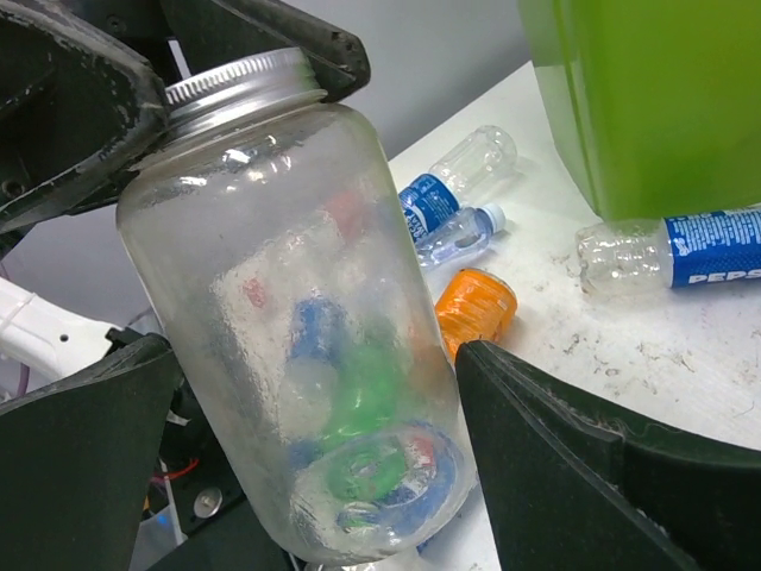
Horizontally in the image, the bottle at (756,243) is, relative to the silver lid, to the right.
Along the image's vertical axis, the silver lid is displaced from the bottle in this direction: up.
the depth move for the bottle to reach the silver lid, relative to the camera, is closer
